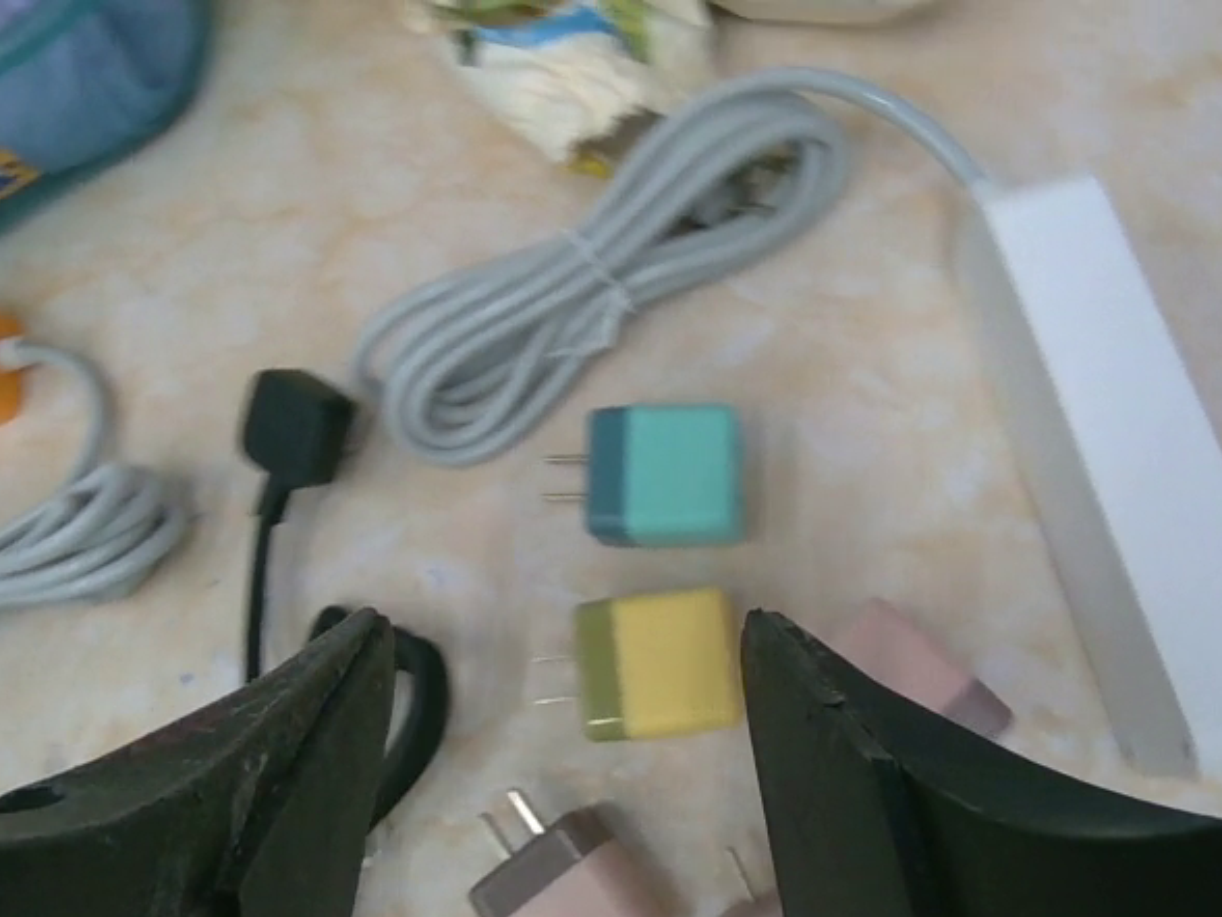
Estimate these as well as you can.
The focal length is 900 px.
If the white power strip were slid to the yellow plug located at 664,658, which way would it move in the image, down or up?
down
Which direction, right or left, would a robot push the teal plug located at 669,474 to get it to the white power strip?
right
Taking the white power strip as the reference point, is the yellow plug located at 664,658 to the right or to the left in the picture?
left
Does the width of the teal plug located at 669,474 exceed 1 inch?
yes
